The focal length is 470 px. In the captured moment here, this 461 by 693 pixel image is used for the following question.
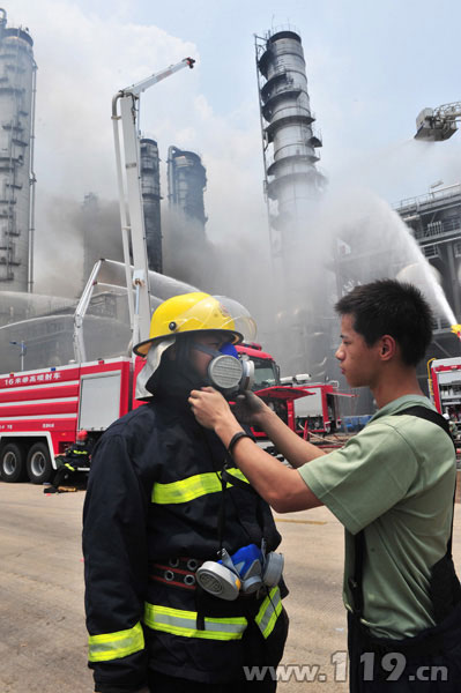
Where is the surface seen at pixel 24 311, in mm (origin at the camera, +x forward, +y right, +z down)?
(52500, -23086, -3956)

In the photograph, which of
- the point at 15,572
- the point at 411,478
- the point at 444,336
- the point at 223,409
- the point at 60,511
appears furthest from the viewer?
the point at 444,336

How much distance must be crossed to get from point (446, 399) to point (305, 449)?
14.7 m

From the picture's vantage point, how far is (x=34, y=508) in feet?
26.5

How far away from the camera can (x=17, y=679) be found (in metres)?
2.73

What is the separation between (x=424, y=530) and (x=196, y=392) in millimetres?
784

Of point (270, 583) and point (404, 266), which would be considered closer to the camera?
point (270, 583)

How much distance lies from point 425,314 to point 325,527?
18.0ft

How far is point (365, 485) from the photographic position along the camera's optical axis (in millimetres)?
1262

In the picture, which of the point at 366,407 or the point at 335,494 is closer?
the point at 335,494

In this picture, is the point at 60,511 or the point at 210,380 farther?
the point at 60,511

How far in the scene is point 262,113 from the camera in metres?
46.5

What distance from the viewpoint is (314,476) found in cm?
131

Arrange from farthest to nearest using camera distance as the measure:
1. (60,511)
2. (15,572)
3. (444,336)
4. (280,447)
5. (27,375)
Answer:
(444,336) → (27,375) → (60,511) → (15,572) → (280,447)

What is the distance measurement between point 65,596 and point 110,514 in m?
3.14

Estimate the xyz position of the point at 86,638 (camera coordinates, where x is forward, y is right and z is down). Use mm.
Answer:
(3217, -993, 2007)

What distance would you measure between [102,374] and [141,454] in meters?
9.09

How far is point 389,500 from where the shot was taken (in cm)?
125

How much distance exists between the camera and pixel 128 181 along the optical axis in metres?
13.0

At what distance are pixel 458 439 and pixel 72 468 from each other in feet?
34.4

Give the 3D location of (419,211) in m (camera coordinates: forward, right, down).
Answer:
(42.56, 17.24, -12.25)

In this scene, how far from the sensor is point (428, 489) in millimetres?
1281

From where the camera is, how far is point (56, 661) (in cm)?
292
